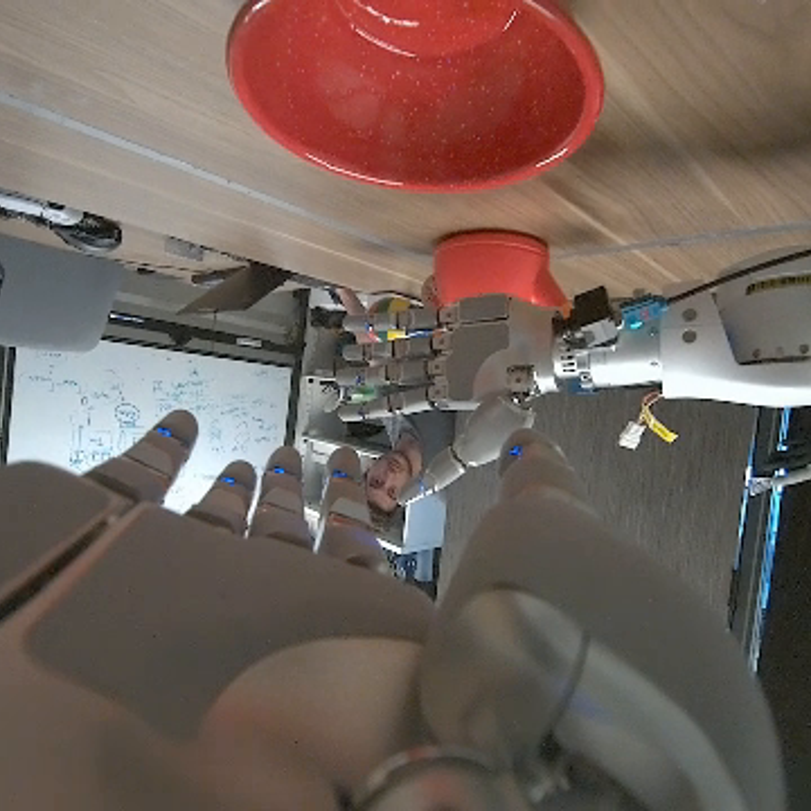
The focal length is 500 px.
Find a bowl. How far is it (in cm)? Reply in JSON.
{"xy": [415, 84], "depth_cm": 27.2}
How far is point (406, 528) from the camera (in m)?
2.072
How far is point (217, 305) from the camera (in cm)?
95.1
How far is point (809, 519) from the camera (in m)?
1.540
